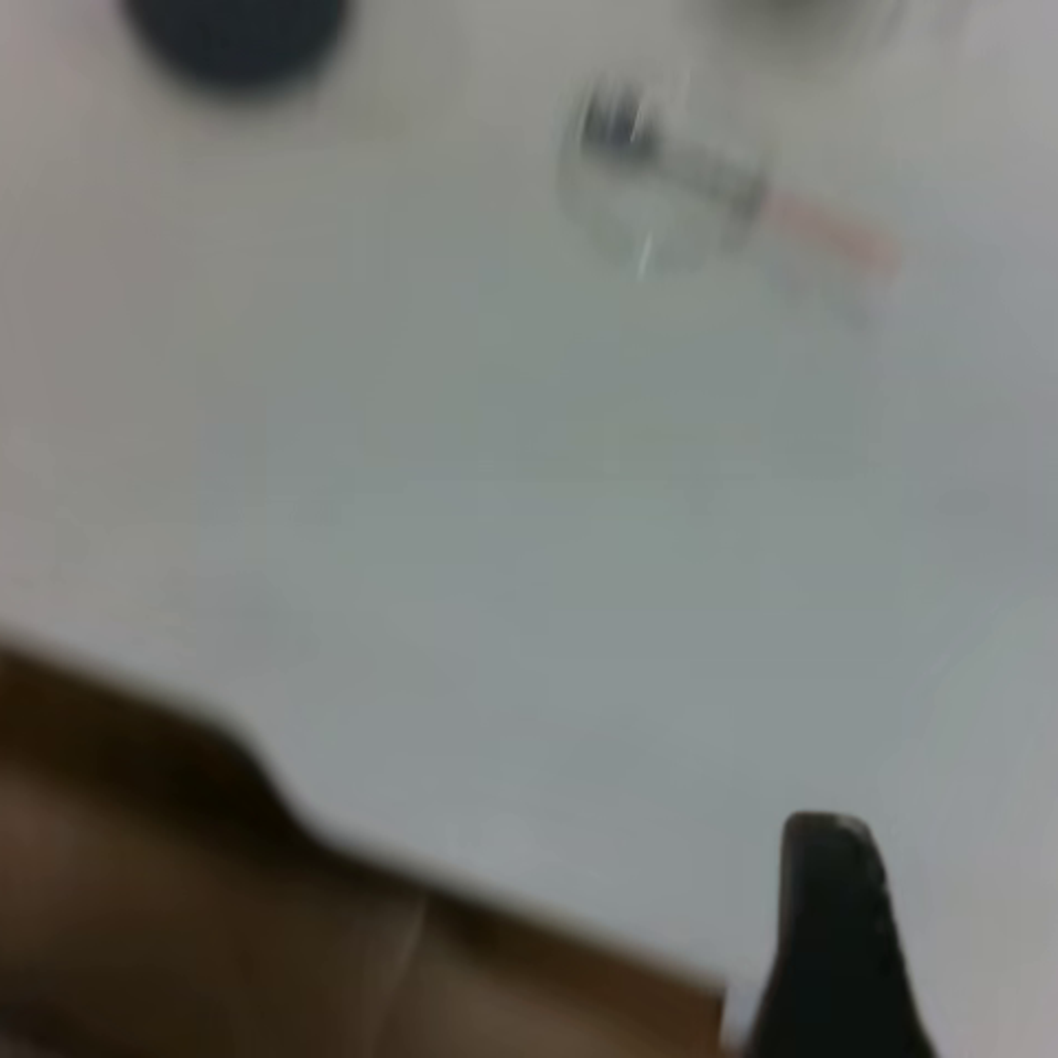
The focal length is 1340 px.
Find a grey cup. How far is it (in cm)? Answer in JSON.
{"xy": [236, 34], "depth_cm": 53.8}
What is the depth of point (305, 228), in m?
0.528
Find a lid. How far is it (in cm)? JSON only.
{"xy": [651, 186], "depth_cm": 53.7}
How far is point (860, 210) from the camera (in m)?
0.539
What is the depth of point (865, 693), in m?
0.494
